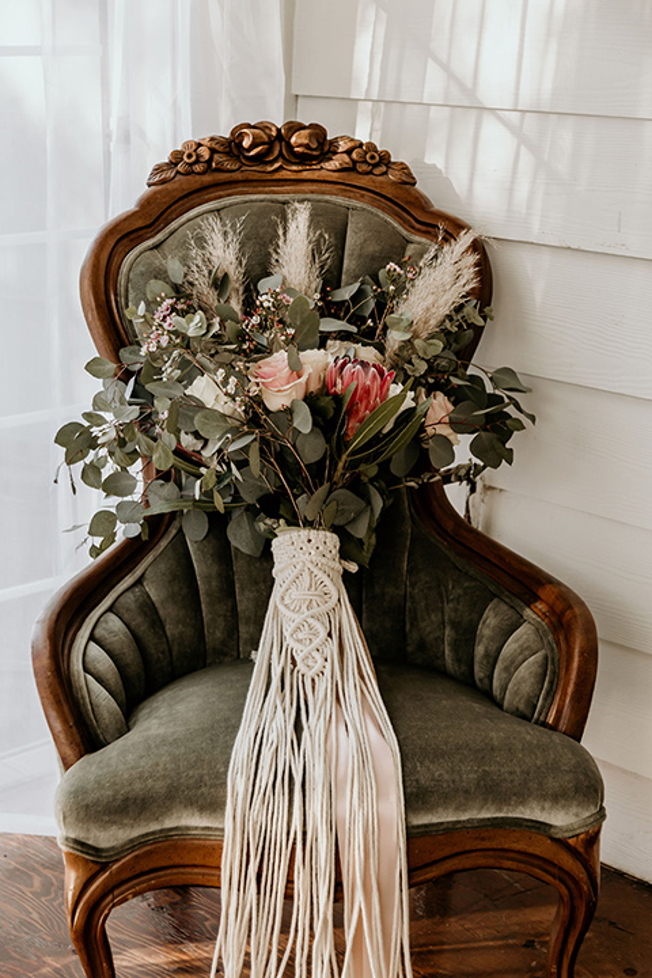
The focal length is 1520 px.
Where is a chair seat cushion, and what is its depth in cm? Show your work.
Position in the image: (428, 730)
Endpoints: (65, 774), (591, 758)
Size in the image = sqrt((591 - 65)^2 + (774 - 758)^2) = 526 px
Physical size: about 58.9 cm
Distance from the camera = focal length * physical size / size in the image = 1520 * 58.9 / 526 = 170.2 cm
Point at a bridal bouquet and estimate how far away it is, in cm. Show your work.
Position in the image: (292, 391)
Endpoints: (60, 440), (512, 371)
Size in the image = sqrt((512 - 60)^2 + (440 - 371)^2) = 457 px
Physical size: about 55.0 cm
Distance from the camera = focal length * physical size / size in the image = 1520 * 55.0 / 457 = 182.9 cm
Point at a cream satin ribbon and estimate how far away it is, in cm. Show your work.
Position in the image: (383, 853)
Endpoints: (364, 701), (375, 975)
Size in the image = sqrt((375 - 364)^2 + (975 - 701)^2) = 274 px
Physical size: about 30.4 cm
Distance from the camera = focal length * physical size / size in the image = 1520 * 30.4 / 274 = 168.6 cm
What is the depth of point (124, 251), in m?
1.969
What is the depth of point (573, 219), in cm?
202.1
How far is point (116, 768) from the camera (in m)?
1.677
